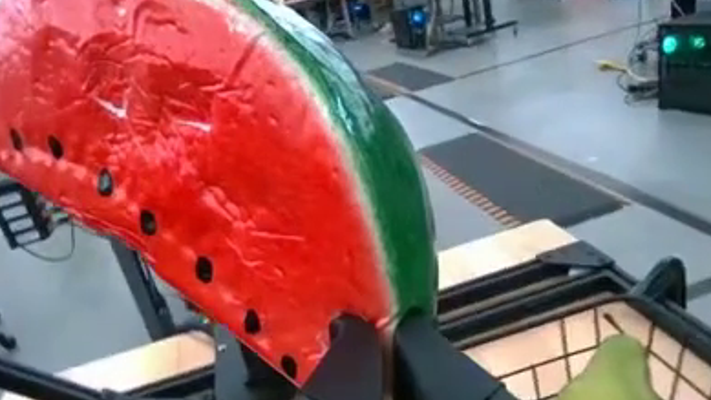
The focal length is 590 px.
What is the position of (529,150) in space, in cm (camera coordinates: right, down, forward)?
(103.3, -28.9, 361.0)

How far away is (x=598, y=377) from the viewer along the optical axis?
0.389 metres

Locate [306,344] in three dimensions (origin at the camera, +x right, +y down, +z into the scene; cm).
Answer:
(-0.9, 2.7, 10.8)

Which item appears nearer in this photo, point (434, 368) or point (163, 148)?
point (434, 368)

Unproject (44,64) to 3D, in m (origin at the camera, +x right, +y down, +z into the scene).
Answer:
(-0.069, -0.030, 0.130)

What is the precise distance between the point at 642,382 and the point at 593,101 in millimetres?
4216

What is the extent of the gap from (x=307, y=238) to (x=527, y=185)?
10.381 ft

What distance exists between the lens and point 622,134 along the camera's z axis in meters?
3.551

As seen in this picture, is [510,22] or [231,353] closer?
[231,353]

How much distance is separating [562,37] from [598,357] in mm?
5851

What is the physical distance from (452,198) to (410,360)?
10.327 ft

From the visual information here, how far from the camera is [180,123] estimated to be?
4.52 inches

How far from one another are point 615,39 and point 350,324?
5.870m

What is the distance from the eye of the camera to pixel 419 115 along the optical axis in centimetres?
483.2

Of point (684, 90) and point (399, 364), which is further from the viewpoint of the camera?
point (684, 90)

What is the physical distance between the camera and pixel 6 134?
14.0 centimetres

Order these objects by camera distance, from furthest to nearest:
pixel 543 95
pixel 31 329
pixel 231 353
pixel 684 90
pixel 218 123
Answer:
1. pixel 543 95
2. pixel 684 90
3. pixel 31 329
4. pixel 231 353
5. pixel 218 123

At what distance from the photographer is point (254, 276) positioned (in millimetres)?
112

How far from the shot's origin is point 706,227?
2.400 m

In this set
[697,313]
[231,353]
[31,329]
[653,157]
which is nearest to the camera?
[231,353]

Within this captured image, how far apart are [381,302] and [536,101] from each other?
470.9cm

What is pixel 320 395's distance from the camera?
0.072 m

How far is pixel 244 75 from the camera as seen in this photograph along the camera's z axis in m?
0.106
